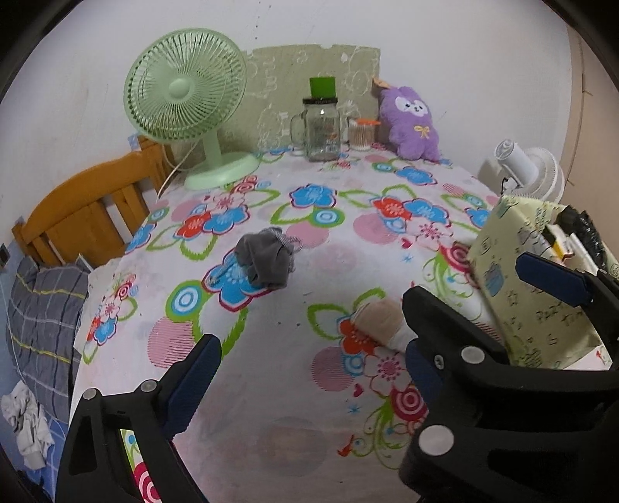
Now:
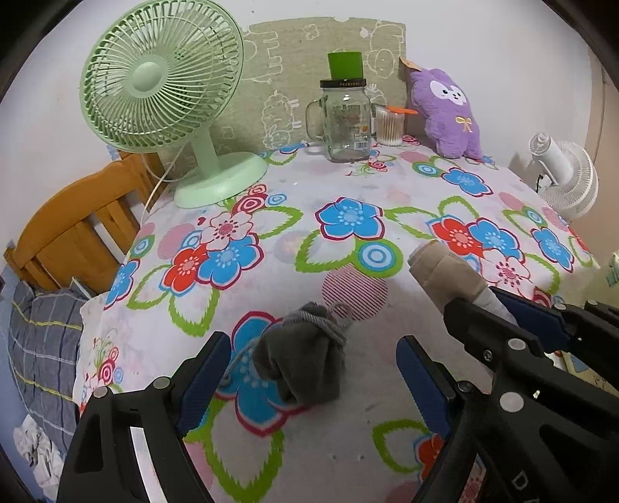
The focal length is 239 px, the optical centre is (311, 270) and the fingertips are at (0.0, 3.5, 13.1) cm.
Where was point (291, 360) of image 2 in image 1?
[256, 247]
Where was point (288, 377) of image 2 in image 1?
[253, 254]
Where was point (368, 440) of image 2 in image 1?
[303, 314]
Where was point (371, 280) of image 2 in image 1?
[319, 229]
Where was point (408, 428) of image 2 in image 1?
[333, 310]
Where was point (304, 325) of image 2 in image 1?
[266, 233]
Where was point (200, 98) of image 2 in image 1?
[214, 108]
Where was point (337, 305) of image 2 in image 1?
[292, 238]
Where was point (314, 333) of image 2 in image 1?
[272, 237]
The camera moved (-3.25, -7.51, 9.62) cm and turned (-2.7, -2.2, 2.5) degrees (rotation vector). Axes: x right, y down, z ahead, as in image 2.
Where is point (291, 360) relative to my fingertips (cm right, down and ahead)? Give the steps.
Same point in image 1: (256, 247)
Lens distortion: small
With the camera's turn undone = (256, 247) rotated by (2.7, 2.2, -2.5) degrees = (264, 238)
Parallax in y = 238 − 360 = -122 px
Pixels from centre = 238 − 270 = -32 px
Depth = (focal length × move down − pixels from centre × move ahead) / parallax = (239 × (-7.51) − (-32) × 9.62) / (-122) = (-1794.89 − (-307.84)) / (-122) = -1487.05 / (-122) = 12.2 cm
Right of the camera ≈ -1.1 cm
Down from the camera ≈ 4.8 cm
From the fingertips = (right, down, depth) − fingertips = (-1.1, 4.8, 12.2) − (0.0, 3.5, 13.1) = (-1.1, 1.3, -0.9) cm
If I closed now, would that point be between the fingertips? maybe
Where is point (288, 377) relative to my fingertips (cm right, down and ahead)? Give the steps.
Same point in image 1: (253, 254)
Lens distortion: small
With the camera's turn undone = (253, 254) rotated by (2.7, 2.2, -2.5) degrees = (262, 245)
Parallax in y = 245 − 377 = -132 px
Pixels from centre = 245 − 270 = -25 px
Depth = (focal length × move down − pixels from centre × move ahead) / parallax = (239 × (-7.51) − (-25) × 9.62) / (-132) = (-1794.89 − (-240.5)) / (-132) = -1554.39 / (-132) = 11.8 cm
Right of the camera ≈ -1.3 cm
Down from the camera ≈ 5.7 cm
From the fingertips = (right, down, depth) − fingertips = (-1.3, 5.7, 11.8) − (0.0, 3.5, 13.1) = (-1.3, 2.2, -1.3) cm
If I closed now, would that point be between the fingertips? maybe
